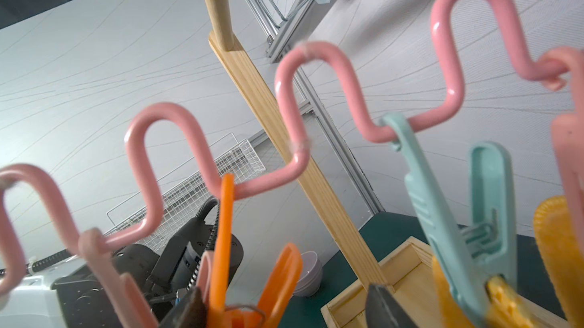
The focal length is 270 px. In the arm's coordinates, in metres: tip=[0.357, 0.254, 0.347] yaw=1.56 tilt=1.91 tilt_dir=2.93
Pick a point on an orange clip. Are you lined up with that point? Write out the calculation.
Orange clip: at (223, 246)
Where the gripper would land, going straight down: (282, 301)
Gap right in the picture ≈ -0.008 m
Gap up in the picture ≈ -0.002 m
Picture right, in the arm's axes = (cos(yaw), sin(yaw)) = (cos(1.56), sin(1.56)) = (0.011, 1.000)
Picture up, in the arm's axes = (-sin(yaw), cos(yaw)) = (-1.000, 0.011)
Move = gap right × picture right + gap up × picture up = -0.008 × (0.011, 1.000) + (-0.002) × (-1.000, 0.011) = (0.002, -0.008) m
New position = tip + move = (0.357, 0.254) + (0.002, -0.008) = (0.359, 0.246) m
Distance to move = √(0.002² + (-0.008)²) = 0.008 m
Lined up (within 0.02 m)? 0.008 < 0.02, so yes
